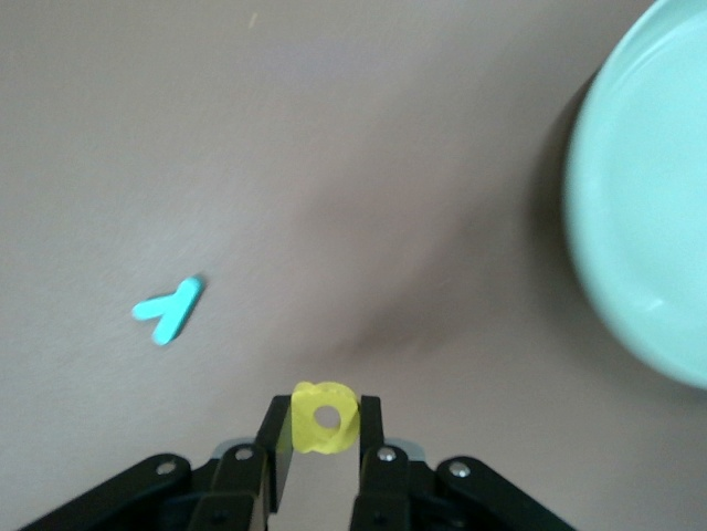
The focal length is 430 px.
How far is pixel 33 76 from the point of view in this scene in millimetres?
196

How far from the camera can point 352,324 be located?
214mm

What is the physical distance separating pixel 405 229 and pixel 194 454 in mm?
157

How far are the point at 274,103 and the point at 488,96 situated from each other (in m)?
0.102

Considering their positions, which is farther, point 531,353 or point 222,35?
point 531,353

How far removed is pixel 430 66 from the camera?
7.94 inches

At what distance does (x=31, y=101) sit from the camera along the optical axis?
197 millimetres

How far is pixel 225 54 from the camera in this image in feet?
0.649

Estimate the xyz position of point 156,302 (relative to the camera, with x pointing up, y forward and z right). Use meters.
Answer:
(-0.017, 0.203, -0.095)

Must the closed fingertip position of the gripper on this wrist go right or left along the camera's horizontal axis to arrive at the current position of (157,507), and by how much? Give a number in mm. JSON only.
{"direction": "left", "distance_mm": 36}

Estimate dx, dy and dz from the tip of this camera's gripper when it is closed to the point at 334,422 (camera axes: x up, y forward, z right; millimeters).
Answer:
(0, 0, 2)

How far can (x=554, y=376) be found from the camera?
0.722 feet

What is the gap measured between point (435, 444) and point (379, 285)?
0.089m

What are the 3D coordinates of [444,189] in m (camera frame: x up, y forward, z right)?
(0.038, 0.208, 0.043)

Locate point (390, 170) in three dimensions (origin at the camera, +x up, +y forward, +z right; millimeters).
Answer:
(46, 206, 16)

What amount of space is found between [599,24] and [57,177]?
0.268 metres

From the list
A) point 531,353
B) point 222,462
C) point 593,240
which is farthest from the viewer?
point 531,353

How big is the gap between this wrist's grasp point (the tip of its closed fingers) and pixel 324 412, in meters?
0.004

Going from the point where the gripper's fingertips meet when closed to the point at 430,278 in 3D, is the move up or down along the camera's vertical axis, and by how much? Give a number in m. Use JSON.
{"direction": "up", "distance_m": 0.054}

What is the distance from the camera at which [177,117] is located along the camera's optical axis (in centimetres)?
20.0

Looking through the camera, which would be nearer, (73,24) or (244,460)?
(244,460)

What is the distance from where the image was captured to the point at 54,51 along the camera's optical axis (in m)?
0.195

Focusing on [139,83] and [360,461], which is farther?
[139,83]

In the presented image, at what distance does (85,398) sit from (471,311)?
19.9cm

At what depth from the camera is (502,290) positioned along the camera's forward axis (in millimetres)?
214

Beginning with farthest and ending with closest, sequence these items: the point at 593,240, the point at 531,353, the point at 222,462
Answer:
the point at 531,353 → the point at 593,240 → the point at 222,462

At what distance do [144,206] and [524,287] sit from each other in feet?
0.625
